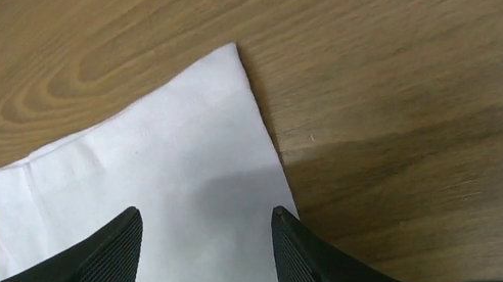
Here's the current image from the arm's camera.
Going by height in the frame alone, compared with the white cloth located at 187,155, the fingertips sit lower.
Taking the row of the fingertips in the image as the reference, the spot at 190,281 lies below it.
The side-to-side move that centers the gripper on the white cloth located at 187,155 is 0.8 cm to the left.
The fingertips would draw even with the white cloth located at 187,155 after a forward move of 3.1 cm.
